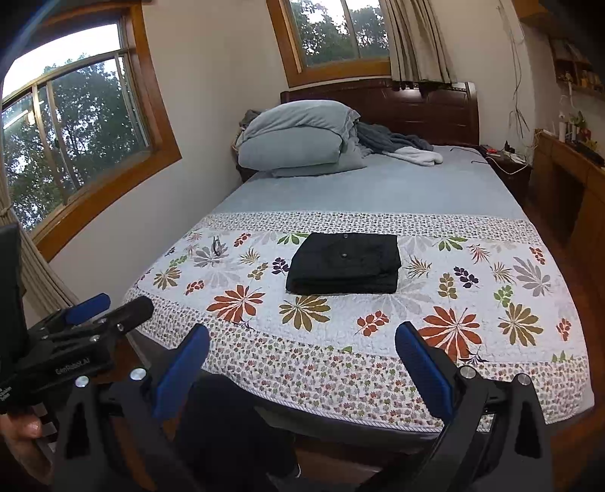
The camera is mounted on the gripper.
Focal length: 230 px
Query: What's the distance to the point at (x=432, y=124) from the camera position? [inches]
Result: ~58.6 in
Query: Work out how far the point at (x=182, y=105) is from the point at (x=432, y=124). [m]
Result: ~2.094 m
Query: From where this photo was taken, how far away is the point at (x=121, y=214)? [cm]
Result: ~117.6 cm
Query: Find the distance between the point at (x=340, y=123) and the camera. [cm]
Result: ~120.4 cm
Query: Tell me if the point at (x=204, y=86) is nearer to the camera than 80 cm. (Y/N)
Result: N
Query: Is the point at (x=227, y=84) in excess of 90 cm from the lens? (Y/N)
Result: Y
